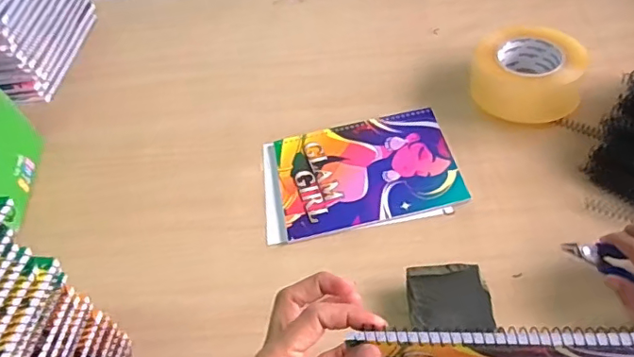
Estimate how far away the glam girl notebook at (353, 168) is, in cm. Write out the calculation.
Edges: (265, 202), (458, 167)
Actual size ≈ 22.1 cm
Apparent size = √((458 − 265)² + (202 − 167)²) = 196 px
Focal length ≈ 530 px
Depth = focal length × actual size ÷ apparent size = 530 × 22.1 ÷ 196 = 59.8 cm
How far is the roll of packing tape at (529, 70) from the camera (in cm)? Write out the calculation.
Edges: (470, 66), (588, 66)
Actual size ≈ 14.2 cm
Apparent size = 588 − 470 = 118 px
Depth = focal length × actual size ÷ apparent size = 530 × 14.2 ÷ 118 = 63.8 cm
